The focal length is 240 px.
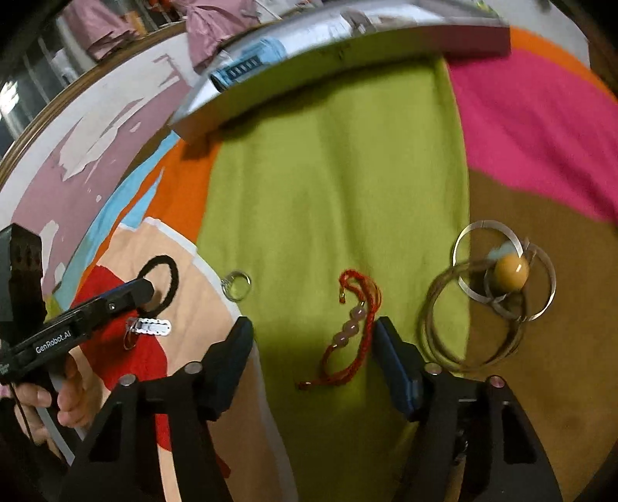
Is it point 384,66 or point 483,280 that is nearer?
point 483,280

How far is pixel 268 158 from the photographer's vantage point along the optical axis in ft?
0.557

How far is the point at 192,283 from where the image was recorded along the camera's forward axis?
5.96 inches

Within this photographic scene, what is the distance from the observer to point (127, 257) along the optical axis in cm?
20.9

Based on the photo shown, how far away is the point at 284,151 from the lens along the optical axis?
16.5 cm

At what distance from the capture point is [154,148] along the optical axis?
2.400ft

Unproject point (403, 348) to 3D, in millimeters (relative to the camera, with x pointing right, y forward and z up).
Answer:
(36, 83, -35)

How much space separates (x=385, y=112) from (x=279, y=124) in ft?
0.285

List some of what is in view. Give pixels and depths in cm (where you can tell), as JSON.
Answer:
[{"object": "blue watch", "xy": [247, 69], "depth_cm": 16.8}, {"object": "small silver ring", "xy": [236, 284]}, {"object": "yellow bead", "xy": [510, 270], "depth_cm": 7.9}]

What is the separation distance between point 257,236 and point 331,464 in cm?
14.0

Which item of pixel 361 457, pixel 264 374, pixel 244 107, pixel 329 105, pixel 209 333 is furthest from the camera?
pixel 244 107

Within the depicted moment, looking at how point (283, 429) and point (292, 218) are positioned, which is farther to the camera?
point (292, 218)

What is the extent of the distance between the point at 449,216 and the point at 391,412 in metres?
0.102

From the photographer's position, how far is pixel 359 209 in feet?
0.429

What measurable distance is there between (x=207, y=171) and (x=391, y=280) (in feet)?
0.610

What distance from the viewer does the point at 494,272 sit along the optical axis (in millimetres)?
90

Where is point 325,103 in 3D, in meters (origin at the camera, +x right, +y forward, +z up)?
(0.011, 0.156, 0.123)

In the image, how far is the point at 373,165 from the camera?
133 millimetres
